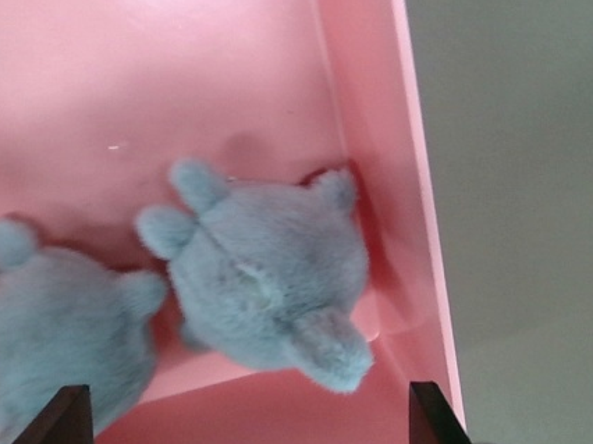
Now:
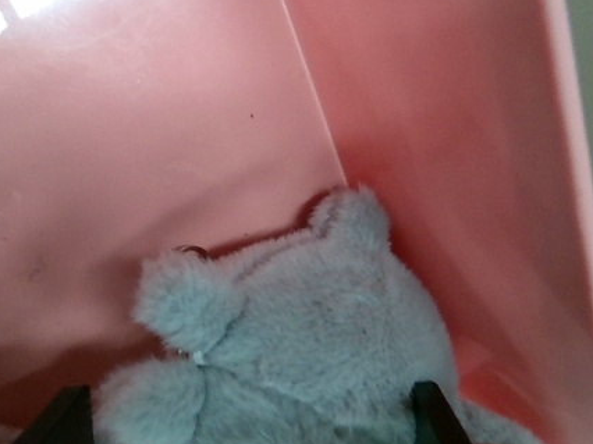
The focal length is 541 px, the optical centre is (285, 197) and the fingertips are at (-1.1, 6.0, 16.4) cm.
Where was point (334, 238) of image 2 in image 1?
[310, 191]
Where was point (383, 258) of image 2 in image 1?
[331, 211]
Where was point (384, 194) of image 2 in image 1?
[365, 184]
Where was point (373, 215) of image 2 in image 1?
[342, 187]
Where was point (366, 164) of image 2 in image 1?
[356, 157]
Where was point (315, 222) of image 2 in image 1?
[313, 185]
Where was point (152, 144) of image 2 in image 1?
[223, 110]
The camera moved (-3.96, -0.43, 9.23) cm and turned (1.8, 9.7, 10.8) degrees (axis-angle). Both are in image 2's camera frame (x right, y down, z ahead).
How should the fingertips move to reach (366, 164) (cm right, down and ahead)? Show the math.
Match in image 1: (356, 157)
Lens distortion: small
With the camera's turn undone = (356, 157) rotated by (-1.8, -9.7, -10.8) degrees = (257, 170)
Shift in x = 257 - 366 = -109 px
Pixels from centre = 257 - 285 = -28 px
Depth = (focal length × move right - pixels from centre × move ahead) / shift = (541 × (-3.96) - (-28) × 9.23) / (-109) = (-2142.36 - (-258.44)) / (-109) = -1883.92 / (-109) = 17.3 cm
Right of the camera = (x - centre x) × depth / focal length = (366 - 285) × 17.3 / 541 = 2.6 cm
Down from the camera = (y - centre y) × depth / focal length = (164 - 197) × 17.3 / 541 = -1.1 cm
Offset = (right, down, depth) - fingertips = (2.6, -1.1, 17.3) - (-1.1, 6.0, 16.4) = (3.7, -7.1, 0.9) cm
Is that point where the fingertips would close? no
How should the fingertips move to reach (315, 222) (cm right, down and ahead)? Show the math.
Match in image 1: (313, 185)
Lens distortion: small
With the camera's turn undone = (313, 185) rotated by (-1.8, -9.7, -10.8) degrees = (220, 206)
Shift in x = 220 - 315 = -95 px
Pixels from centre = 220 - 285 = -65 px
Depth = (focal length × move right - pixels from centre × move ahead) / shift = (541 × (-3.96) - (-65) × 9.23) / (-95) = (-2142.36 - (-599.95)) / (-95) = -1542.41 / (-95) = 16.2 cm
Right of the camera = (x - centre x) × depth / focal length = (315 - 285) × 16.2 / 541 = 0.9 cm
Down from the camera = (y - centre y) × depth / focal length = (222 - 197) × 16.2 / 541 = 0.7 cm
Offset = (right, down, depth) - fingertips = (0.9, 0.7, 16.2) - (-1.1, 6.0, 16.4) = (2.0, -5.3, -0.2) cm
Is that point where the fingertips would close? no
